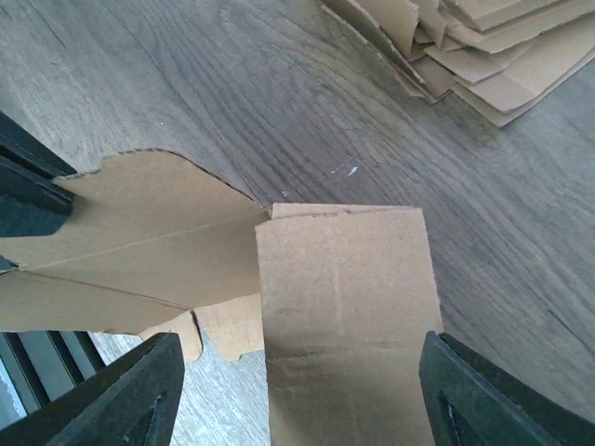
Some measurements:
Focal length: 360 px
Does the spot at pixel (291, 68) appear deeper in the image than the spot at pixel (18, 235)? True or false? true
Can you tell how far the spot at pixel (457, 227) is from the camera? Its depth is about 30.2 cm.
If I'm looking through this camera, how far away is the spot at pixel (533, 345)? Its depth is about 27.0 cm.
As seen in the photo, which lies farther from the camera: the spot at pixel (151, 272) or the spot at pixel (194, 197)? The spot at pixel (151, 272), by depth.
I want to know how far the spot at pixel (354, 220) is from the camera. About 11.2 cm from the camera.
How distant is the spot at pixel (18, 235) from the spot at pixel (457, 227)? My estimate is 29.5 cm.
